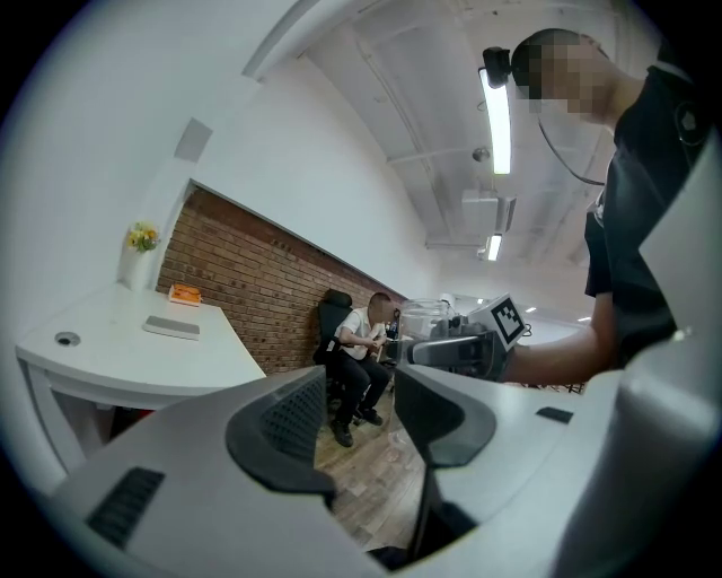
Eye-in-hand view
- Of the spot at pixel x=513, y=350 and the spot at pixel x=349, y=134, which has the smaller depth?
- The spot at pixel x=513, y=350.
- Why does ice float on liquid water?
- Ice is less dense than liquid water.
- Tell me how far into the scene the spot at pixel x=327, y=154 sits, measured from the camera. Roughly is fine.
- ~1306 millimeters.
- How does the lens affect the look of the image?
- The fisheye lens bends straight lines and leaves the corners dark.
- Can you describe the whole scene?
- A wide-angle view shows a bright room with white walls, a brick-patterned section and a white desk with flowers in a white vase. A person in a dark shirt stands on the right, with a gripper-like device carrying a square black-and-white marker near their arm. Another person in a light shirt and dark trousers sits on a black chair in the background.
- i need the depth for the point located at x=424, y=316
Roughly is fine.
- ~196 millimeters.
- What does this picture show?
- It shows a fisheye view past two dark gripper jaws into a white room where one person stands close by and another sits further back.
